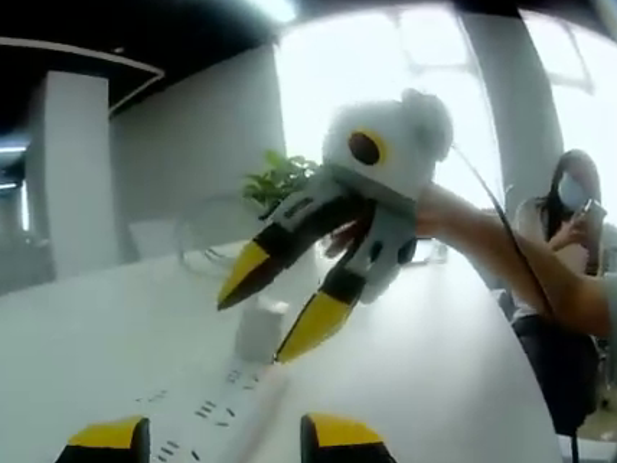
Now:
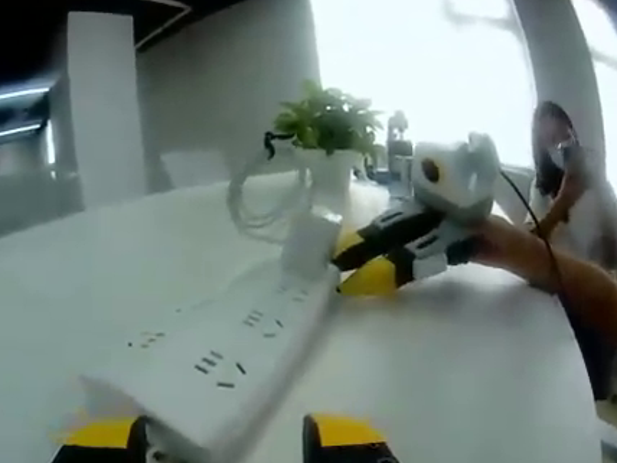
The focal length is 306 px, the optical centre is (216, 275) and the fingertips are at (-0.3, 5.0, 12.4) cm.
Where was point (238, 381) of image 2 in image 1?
out of view
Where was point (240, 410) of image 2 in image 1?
out of view
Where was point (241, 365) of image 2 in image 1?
[196, 453]
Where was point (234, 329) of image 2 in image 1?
[189, 419]
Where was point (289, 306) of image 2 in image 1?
[240, 395]
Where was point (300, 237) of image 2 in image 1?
[251, 327]
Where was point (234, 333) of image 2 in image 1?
[189, 423]
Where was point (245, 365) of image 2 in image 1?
[199, 453]
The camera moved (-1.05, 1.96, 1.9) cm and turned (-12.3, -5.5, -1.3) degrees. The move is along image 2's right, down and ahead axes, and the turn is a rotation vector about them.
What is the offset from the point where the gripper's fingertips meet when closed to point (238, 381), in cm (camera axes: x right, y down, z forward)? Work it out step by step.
Match in image 1: out of view, so can't triangulate
Depth by eye ≈ 14.2 cm
Right of the camera ≈ 1.1 cm
Down from the camera ≈ 5.1 cm
Offset = (right, down, depth) - fingertips = (1.1, 5.1, 14.2) - (-0.3, 5.0, 12.4) = (1.4, 0.1, 1.8) cm
If I closed now, would that point be between the fingertips? no
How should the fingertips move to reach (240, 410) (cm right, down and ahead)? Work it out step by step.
Match in image 1: out of view, so can't triangulate
Depth by eye ≈ 13.1 cm
Right of the camera ≈ 1.1 cm
Down from the camera ≈ 6.2 cm
Offset = (right, down, depth) - fingertips = (1.1, 6.2, 13.1) - (-0.3, 5.0, 12.4) = (1.4, 1.2, 0.7) cm
If I closed now, would that point be between the fingertips? maybe
